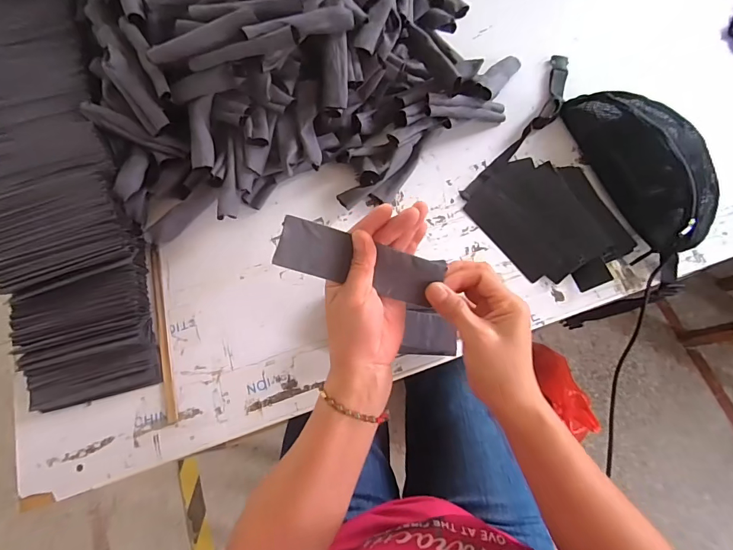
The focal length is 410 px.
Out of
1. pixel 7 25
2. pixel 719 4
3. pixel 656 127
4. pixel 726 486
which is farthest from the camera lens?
pixel 726 486

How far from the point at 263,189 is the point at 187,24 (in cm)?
24.0

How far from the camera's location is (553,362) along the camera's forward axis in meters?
1.058

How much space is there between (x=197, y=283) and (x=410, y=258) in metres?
0.353

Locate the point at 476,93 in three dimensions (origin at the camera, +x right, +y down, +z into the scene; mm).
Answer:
(172, -286, 630)

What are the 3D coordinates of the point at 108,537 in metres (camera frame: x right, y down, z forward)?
(-0.720, 0.726, 1.143)

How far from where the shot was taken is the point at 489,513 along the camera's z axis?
52.5 cm

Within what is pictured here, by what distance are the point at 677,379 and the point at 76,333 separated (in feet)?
5.052

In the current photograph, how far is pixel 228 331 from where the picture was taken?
0.555 m

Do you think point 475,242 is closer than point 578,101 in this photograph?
Yes

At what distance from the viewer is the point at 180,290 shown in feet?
1.874

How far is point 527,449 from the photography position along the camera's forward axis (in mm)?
353

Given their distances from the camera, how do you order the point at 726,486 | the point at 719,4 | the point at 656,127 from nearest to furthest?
1. the point at 656,127
2. the point at 719,4
3. the point at 726,486

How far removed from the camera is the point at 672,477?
3.903 ft

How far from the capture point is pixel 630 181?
60.3cm

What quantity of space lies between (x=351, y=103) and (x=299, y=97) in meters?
0.086

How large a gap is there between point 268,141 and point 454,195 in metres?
0.290

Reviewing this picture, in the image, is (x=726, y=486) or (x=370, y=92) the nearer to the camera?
(x=370, y=92)

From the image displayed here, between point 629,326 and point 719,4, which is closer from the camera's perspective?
point 719,4

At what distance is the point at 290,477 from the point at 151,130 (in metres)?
0.485

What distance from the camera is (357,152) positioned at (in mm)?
599

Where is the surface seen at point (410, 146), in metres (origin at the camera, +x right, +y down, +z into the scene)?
(0.067, -0.199, 0.617)

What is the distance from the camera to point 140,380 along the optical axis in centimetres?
52.3
